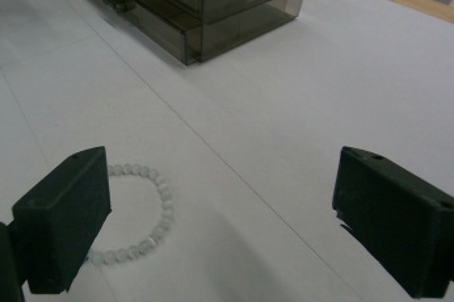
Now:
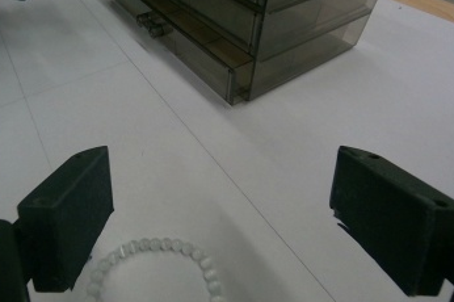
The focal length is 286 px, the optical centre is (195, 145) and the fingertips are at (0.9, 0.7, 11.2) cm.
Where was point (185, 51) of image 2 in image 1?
[147, 24]
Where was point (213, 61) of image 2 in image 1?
[168, 27]
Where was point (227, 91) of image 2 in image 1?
[182, 54]
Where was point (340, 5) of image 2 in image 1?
out of view
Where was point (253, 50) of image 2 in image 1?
[200, 14]
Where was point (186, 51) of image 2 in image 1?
[148, 24]
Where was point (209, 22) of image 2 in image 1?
out of view
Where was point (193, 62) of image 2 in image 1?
[154, 33]
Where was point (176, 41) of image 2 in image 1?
[138, 16]
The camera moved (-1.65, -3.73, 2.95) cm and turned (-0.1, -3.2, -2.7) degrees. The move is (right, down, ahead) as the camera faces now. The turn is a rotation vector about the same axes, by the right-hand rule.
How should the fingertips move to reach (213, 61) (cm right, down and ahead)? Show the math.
Match in image 1: (168, 27)
Lens distortion: small
Without the rotation = (168, 27) rotated by (0.1, 3.2, 2.7) degrees = (190, 26)
Shift in y = 26 - 61 = -35 px
Pixels from centre = 26 - 145 = -119 px
Depth = (focal length * move down - pixels from centre * move ahead) / shift = (286 * (-3.73) - (-119) * 2.95) / (-35) = (-1066.78 - (-351.05)) / (-35) = -715.73 / (-35) = 20.4 cm
Right of the camera = (x - centre x) * depth / focal length = (213 - 195) * 20.4 / 286 = 1.3 cm
Down from the camera = (y - centre y) * depth / focal length = (61 - 145) * 20.4 / 286 = -6.0 cm
From the fingertips = (right, down, depth) - fingertips = (1.3, -6.0, 20.4) - (0.9, 0.7, 11.2) = (0.4, -6.7, 9.2) cm
Between the fingers? no
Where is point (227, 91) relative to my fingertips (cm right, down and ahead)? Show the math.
Match in image 1: (182, 54)
Lens distortion: small
Without the rotation = (182, 54) rotated by (0.1, 3.2, 2.7) degrees = (202, 53)
Shift in y = 53 - 91 = -38 px
Pixels from centre = 53 - 145 = -92 px
Depth = (focal length * move down - pixels from centre * move ahead) / shift = (286 * (-3.73) - (-92) * 2.95) / (-38) = (-1066.78 - (-271.4)) / (-38) = -795.38 / (-38) = 20.9 cm
Right of the camera = (x - centre x) * depth / focal length = (227 - 195) * 20.9 / 286 = 2.3 cm
Down from the camera = (y - centre y) * depth / focal length = (91 - 145) * 20.9 / 286 = -3.9 cm
From the fingertips = (right, down, depth) - fingertips = (2.3, -3.9, 20.9) - (0.9, 0.7, 11.2) = (1.4, -4.6, 9.7) cm
Between the fingers? no
